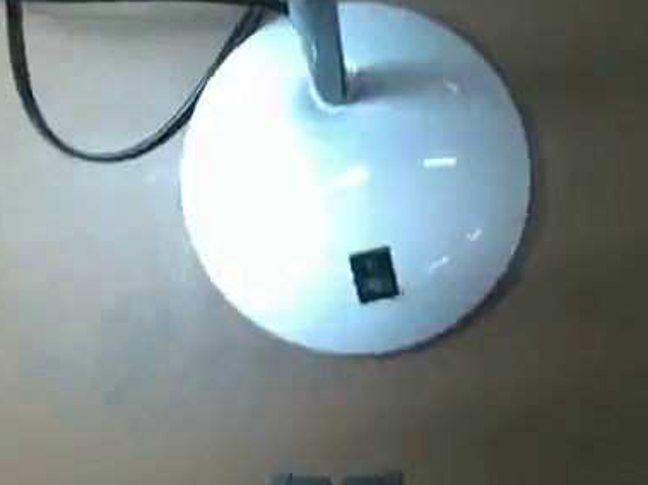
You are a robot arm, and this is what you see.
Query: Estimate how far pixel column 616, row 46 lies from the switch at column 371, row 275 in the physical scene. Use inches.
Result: 5.4
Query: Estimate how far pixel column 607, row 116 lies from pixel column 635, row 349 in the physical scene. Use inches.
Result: 3.8
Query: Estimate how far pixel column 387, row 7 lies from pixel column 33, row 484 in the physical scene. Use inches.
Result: 9.8
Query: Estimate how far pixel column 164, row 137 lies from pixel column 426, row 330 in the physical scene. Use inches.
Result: 5.2
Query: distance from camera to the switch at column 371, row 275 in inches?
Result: 9.7
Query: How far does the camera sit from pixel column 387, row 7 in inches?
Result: 10.4
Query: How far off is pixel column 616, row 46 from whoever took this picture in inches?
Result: 10.4
